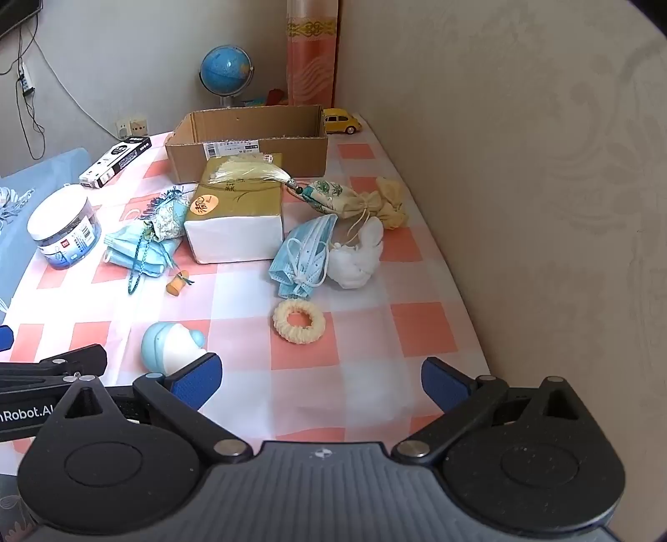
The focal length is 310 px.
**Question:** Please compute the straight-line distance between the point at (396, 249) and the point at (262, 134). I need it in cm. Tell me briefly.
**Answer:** Close to 32.2 cm.

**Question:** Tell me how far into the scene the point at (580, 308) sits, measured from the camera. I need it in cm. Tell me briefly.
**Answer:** Maybe 15.5 cm.

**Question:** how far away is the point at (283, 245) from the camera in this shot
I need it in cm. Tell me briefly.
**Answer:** The point at (283, 245) sits about 29.8 cm away.

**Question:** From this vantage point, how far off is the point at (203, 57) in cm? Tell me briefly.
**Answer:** 97.6 cm from the camera.

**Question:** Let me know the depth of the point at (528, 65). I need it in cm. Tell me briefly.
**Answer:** I'd estimate 15.5 cm.

